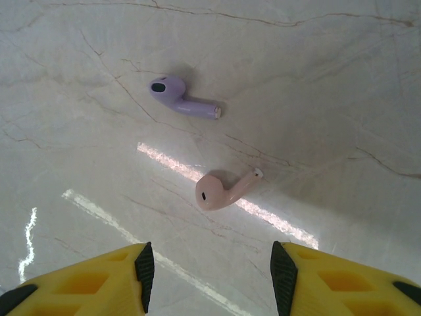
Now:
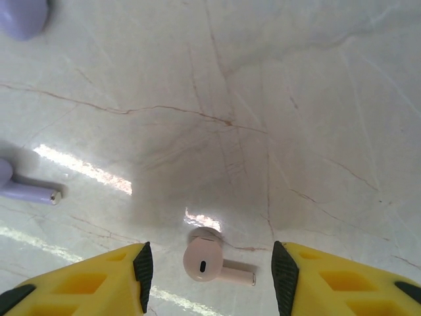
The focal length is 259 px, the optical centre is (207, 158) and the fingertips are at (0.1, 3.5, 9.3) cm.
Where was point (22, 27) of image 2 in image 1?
out of view
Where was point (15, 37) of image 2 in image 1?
out of view
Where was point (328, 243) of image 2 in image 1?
out of view
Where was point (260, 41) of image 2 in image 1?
out of view
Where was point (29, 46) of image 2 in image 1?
out of view
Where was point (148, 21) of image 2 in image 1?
out of view
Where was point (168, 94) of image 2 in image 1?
[341, 0]
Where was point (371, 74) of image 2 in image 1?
out of view
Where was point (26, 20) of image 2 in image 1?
out of view
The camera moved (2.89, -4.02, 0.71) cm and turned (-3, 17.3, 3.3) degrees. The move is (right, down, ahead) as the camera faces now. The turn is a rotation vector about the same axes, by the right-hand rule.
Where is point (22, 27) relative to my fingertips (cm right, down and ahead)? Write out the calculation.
Match in image 1: out of view, so can't triangulate
Depth by eye ≈ 7.7 cm
Right of the camera = (x − centre x) × depth / focal length = (22 − 207) × 7.7 / 259 = -5.5 cm
Down from the camera = (y − centre y) × depth / focal length = (27 − 158) × 7.7 / 259 = -3.9 cm
From the fingertips = (right, down, depth) − fingertips = (-5.5, -3.9, 7.7) − (0.1, 3.5, 9.3) = (-5.6, -7.4, -1.6) cm
Between the fingers? no
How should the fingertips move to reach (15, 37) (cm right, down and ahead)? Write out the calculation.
Match in image 1: out of view, so can't triangulate
Depth by eye ≈ 8.0 cm
Right of the camera = (x − centre x) × depth / focal length = (15 − 207) × 8.0 / 259 = -5.9 cm
Down from the camera = (y − centre y) × depth / focal length = (37 − 158) × 8.0 / 259 = -3.7 cm
From the fingertips = (right, down, depth) − fingertips = (-5.9, -3.7, 8.0) − (0.1, 3.5, 9.3) = (-6.0, -7.2, -1.3) cm
Between the fingers? no
